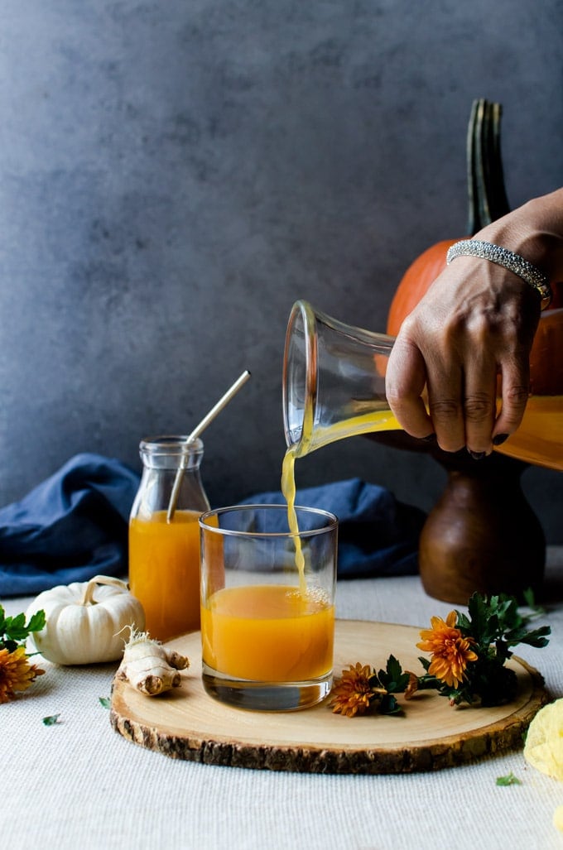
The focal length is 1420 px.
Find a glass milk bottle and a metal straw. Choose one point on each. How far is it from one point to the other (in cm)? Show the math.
Glass milk bottle: pixel (168, 535), depth ~ 98.3 cm
Metal straw: pixel (197, 434), depth ~ 99.1 cm
Difference across the image ~ 7.2 cm
Depth difference = 99.1 - 98.3 = 0.8 cm
Total distance = sqrt(difference across the image**2 + depth difference**2) = sqrt(7.2**2 + 0.8**2) = 7.2 cm
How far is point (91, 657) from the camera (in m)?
0.940
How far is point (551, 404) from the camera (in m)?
0.866
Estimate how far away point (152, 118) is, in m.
1.242
